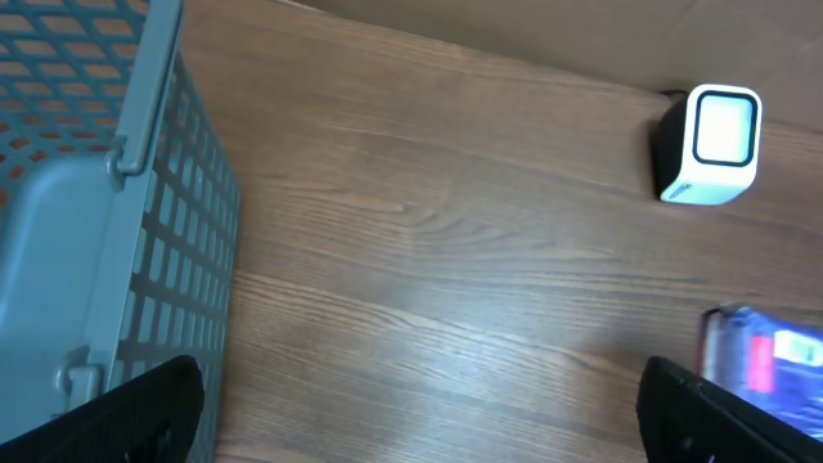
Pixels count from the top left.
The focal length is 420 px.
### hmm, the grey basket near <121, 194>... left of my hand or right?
left

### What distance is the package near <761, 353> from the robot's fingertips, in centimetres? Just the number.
33.4

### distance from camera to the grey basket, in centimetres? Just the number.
20.9

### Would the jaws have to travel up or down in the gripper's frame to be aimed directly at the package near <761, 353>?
down

